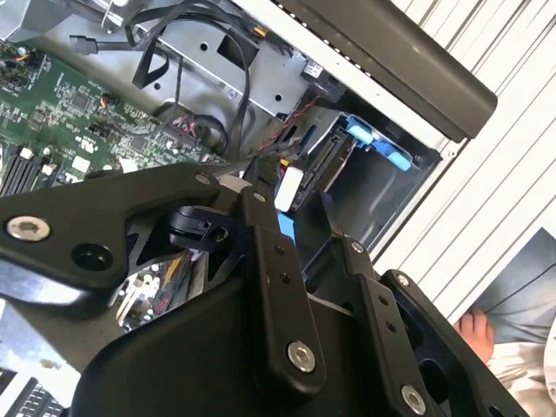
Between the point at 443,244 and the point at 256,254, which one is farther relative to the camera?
the point at 443,244

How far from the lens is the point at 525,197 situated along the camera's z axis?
42.5 centimetres

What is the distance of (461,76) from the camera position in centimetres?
19.3

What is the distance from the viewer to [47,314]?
0.201 ft

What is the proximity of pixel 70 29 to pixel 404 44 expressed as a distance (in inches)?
10.76

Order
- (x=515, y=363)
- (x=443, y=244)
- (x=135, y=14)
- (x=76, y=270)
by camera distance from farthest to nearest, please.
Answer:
(x=515, y=363) > (x=443, y=244) > (x=135, y=14) > (x=76, y=270)

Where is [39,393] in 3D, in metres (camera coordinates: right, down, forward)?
(-0.234, 0.183, 0.335)

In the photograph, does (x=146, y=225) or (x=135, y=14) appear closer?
(x=146, y=225)

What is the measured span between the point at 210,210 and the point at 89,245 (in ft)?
0.13

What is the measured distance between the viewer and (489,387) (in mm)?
84

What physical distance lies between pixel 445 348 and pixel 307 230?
7.0 centimetres

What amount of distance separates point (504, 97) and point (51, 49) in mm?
451

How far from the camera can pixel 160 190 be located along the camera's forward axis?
92 mm

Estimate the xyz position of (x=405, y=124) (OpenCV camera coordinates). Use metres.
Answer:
(0.073, -0.047, 0.195)

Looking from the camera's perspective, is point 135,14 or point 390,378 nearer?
point 390,378

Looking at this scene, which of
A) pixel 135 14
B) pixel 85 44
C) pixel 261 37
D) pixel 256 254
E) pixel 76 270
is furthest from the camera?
pixel 85 44

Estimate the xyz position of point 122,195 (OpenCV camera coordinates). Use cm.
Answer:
(-3.8, -0.3, 8.3)

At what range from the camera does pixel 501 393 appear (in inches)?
3.32

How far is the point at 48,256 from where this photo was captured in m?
0.06

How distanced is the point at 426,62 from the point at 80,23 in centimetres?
28.1

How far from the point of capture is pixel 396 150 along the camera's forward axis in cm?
21.2

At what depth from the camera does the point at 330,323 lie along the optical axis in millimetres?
87

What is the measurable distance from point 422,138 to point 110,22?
0.18m
